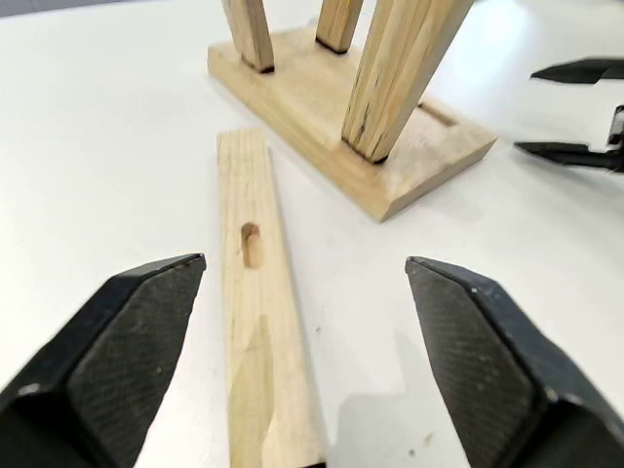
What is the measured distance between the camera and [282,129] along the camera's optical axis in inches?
9.54

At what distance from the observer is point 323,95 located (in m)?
0.249

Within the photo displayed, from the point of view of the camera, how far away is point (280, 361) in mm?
131

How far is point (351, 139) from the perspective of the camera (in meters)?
0.210

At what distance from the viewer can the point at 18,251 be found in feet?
0.549

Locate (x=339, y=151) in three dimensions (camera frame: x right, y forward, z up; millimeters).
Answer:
(20, 212, 70)

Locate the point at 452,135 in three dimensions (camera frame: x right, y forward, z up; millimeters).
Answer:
(114, 239, 92)

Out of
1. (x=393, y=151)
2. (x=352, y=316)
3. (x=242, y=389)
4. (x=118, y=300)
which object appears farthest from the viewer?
(x=393, y=151)

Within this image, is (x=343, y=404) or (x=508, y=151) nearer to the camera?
(x=343, y=404)

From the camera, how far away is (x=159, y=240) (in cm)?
17.9

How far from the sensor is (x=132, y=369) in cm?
6.2

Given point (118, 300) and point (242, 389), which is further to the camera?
point (242, 389)

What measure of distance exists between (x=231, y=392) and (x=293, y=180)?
5.89 inches

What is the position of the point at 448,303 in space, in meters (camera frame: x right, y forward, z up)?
(0.034, 0.072, -0.013)

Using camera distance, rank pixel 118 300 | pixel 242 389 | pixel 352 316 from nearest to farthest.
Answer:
pixel 118 300 < pixel 242 389 < pixel 352 316

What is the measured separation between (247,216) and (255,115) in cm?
12.9

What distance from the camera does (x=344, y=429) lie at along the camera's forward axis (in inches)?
5.31

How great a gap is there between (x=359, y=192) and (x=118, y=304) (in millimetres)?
174

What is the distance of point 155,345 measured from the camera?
0.071 metres

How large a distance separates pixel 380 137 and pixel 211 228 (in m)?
0.124

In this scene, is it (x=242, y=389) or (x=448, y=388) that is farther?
(x=242, y=389)

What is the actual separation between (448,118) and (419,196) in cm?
8.3

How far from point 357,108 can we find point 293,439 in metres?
0.186
